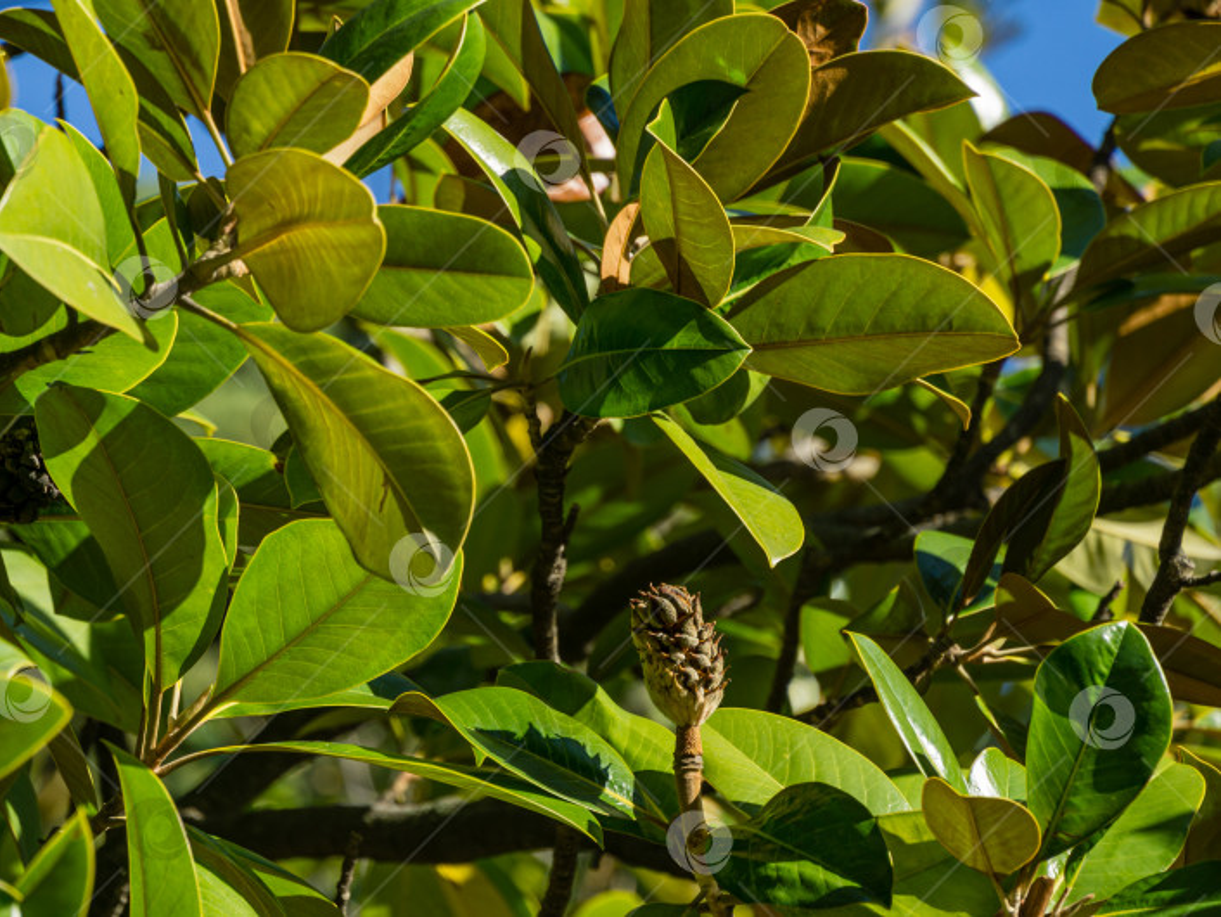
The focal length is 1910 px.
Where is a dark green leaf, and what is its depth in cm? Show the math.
Position in the image: (142, 516)
Endpoints: (83, 388), (201, 651)
Size in the image = sqrt((201 - 83)^2 + (651 - 388)^2) = 288 px
Physical size ≈ 12.2 cm
Distance = focal length * physical size / size in the image = 1910 * 12.2 / 288 = 80.9 cm
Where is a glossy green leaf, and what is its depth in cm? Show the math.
Position in the image: (445, 777)
Endpoints: (206, 753), (597, 822)
Size in the image = sqrt((597 - 206)^2 + (822 - 753)^2) = 397 px
Physical size ≈ 16.7 cm
Distance = focal length * physical size / size in the image = 1910 * 16.7 / 397 = 80.3 cm
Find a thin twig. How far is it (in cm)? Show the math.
Position in the image: (549, 596)
Endpoints: (531, 402), (559, 914)
Size in the image = sqrt((559 - 531)^2 + (914 - 402)^2) = 513 px
Physical size ≈ 27.0 cm
Distance = focal length * physical size / size in the image = 1910 * 27.0 / 513 = 100.5 cm
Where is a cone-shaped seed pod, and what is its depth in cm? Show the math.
Position in the image: (678, 654)
Endpoints: (656, 585), (699, 724)
Size in the image = sqrt((699 - 656)^2 + (724 - 585)^2) = 145 px
Physical size ≈ 6.3 cm
Distance = focal length * physical size / size in the image = 1910 * 6.3 / 145 = 83.0 cm
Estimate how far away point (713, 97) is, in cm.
89.8
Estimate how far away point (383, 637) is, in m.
0.838
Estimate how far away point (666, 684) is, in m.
0.821
